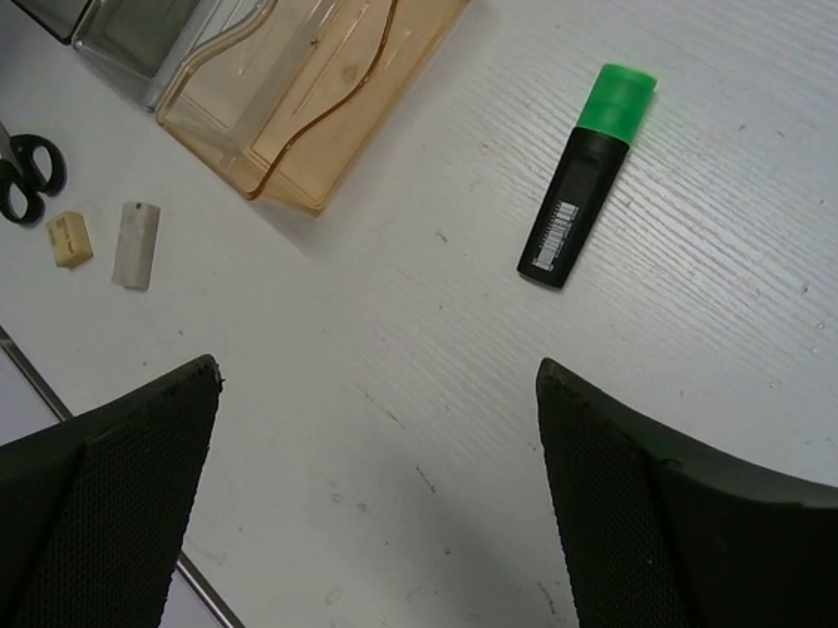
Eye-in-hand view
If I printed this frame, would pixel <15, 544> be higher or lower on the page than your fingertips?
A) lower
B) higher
A) lower
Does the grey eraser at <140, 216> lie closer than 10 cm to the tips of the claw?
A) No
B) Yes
A) No
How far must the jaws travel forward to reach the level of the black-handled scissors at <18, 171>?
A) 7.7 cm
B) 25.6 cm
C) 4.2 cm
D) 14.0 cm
B) 25.6 cm
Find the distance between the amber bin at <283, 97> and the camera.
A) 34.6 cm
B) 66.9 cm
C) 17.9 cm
A) 34.6 cm
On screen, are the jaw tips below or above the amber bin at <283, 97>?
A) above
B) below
B) below
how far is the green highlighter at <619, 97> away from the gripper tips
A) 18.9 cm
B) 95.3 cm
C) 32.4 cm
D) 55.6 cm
A) 18.9 cm
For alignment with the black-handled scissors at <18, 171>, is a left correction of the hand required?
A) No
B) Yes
B) Yes
